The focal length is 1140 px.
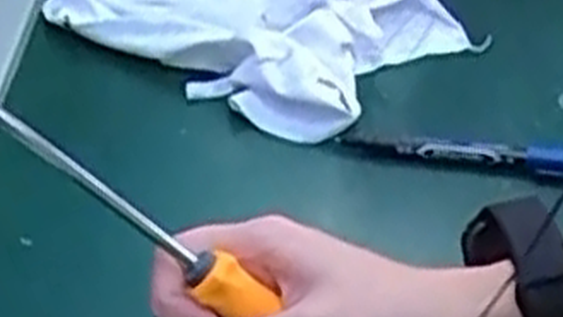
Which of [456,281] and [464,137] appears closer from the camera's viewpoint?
[456,281]

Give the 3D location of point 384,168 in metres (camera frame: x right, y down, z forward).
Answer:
(0.049, 0.005, 0.544)

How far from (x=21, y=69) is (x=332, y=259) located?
27.1 cm

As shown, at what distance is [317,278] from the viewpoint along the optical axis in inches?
16.25

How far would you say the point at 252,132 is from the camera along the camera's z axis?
0.576 metres

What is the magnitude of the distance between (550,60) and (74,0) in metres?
0.259

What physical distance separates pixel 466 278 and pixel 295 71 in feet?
0.574

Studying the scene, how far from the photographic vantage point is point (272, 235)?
1.383 feet

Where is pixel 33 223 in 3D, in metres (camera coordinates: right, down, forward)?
(-0.117, 0.031, 0.540)

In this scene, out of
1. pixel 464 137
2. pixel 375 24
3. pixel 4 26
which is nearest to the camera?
pixel 464 137

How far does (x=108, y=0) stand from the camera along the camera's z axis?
63.7cm

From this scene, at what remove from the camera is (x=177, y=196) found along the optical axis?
0.563 metres

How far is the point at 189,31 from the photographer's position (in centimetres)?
58.7

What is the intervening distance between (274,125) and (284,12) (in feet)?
0.244

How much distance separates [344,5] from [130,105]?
122 millimetres

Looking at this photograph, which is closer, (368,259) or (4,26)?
(368,259)

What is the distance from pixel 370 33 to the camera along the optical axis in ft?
1.953

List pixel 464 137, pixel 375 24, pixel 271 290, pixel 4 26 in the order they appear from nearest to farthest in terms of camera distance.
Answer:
1. pixel 271 290
2. pixel 464 137
3. pixel 375 24
4. pixel 4 26

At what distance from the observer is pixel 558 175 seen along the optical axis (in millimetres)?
530

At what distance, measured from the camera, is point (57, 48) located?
0.628 metres

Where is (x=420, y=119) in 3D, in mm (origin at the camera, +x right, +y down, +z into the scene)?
(68, -19, 561)

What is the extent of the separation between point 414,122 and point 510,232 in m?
0.124

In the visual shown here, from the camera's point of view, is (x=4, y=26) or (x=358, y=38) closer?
(x=358, y=38)
